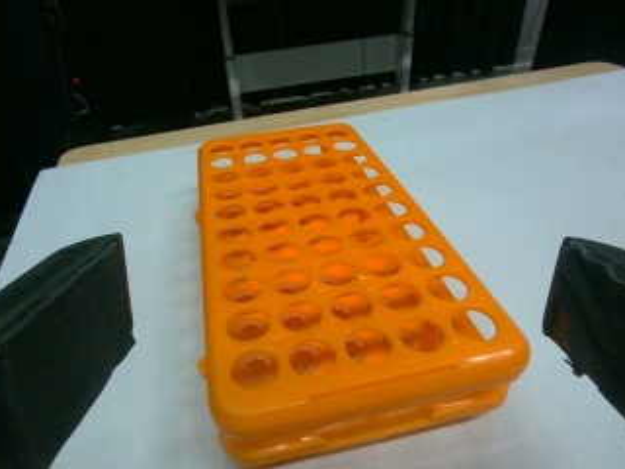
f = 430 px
the point at (231, 383)-to-point at (311, 137) depth gap = 185 mm
distant one of the point at (90, 403), the orange rack @ (342, 294) = the orange rack @ (342, 294)
the point at (413, 317) z-depth = 180 mm
camera-to-point at (36, 133) distance = 1283 mm
